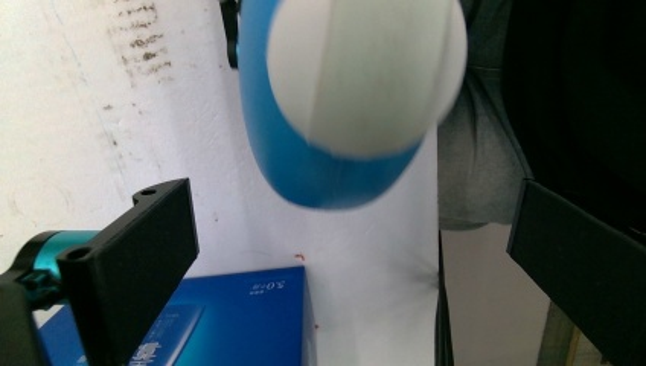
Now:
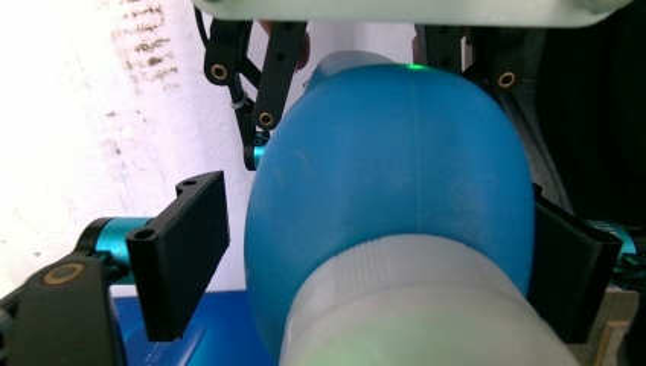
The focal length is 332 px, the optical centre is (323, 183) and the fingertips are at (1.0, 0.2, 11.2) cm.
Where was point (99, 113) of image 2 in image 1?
[96, 106]
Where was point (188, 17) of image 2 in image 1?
[180, 14]
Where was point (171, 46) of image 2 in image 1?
[164, 41]
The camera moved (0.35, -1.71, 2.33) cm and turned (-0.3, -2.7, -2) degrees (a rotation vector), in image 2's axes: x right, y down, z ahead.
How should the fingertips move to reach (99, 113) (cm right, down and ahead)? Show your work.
Same point in image 1: (96, 106)
Lens distortion: small
Corrected for the turn = (96, 106) rotated by (0.3, 2.7, 2) degrees = (121, 99)
Parallax in x = 121 − 99 = 22 px
Pixels from centre = 121 − 323 = -202 px
Depth = (focal length × move right − pixels from centre × move ahead) ÷ parallax = (332 × 0.35 − (-202) × 2.33) ÷ 22 = (116.2 − (-470.66)) ÷ 22 = 586.86 ÷ 22 = 26.7 cm
Right of the camera ≈ -18.2 cm
Down from the camera ≈ -5.7 cm
Offset = (right, down, depth) − fingertips = (-18.2, -5.7, 26.7) − (1.0, 0.2, 11.2) = (-19.2, -5.9, 15.5) cm
Between the fingers? no
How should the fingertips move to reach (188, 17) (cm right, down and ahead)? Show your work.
Same point in image 1: (180, 14)
Lens distortion: small
Corrected for the turn = (180, 14) rotated by (0.3, 2.7, 2) degrees = (204, 10)
Parallax in x = 204 − 188 = 16 px
Pixels from centre = 204 − 323 = -119 px
Depth = (focal length × move right − pixels from centre × move ahead) ÷ parallax = (332 × 0.35 − (-119) × 2.33) ÷ 16 = (116.2 − (-277.27)) ÷ 16 = 393.47 ÷ 16 = 24.6 cm
Right of the camera = (x − centre x) × depth ÷ focal length = (188 − 323) × 24.6 ÷ 332 = -10.0 cm
Down from the camera = (y − centre y) × depth ÷ focal length = (17 − 183) × 24.6 ÷ 332 = -12.3 cm
Offset = (right, down, depth) − fingertips = (-10.0, -12.3, 24.6) − (1.0, 0.2, 11.2) = (-11.0, -12.5, 13.4) cm
Between the fingers? no
